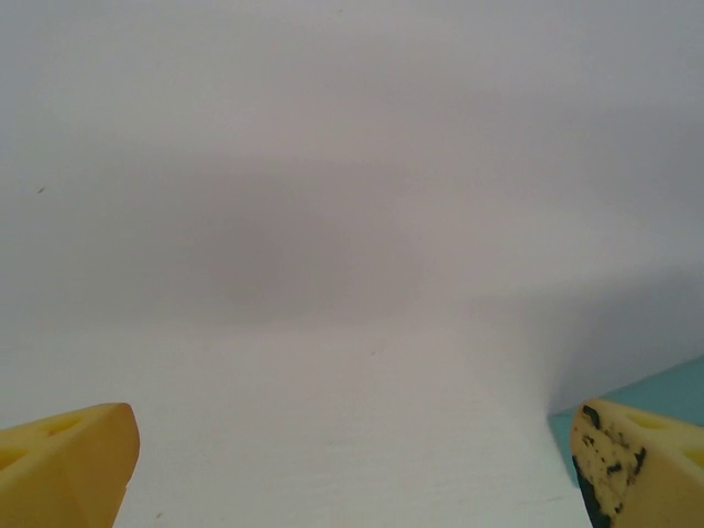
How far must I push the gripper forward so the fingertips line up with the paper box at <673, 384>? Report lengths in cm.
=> 14.8
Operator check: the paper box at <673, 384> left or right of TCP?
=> right
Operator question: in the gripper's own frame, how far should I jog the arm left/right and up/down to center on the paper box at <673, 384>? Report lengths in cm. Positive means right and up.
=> 20.6, -11.9
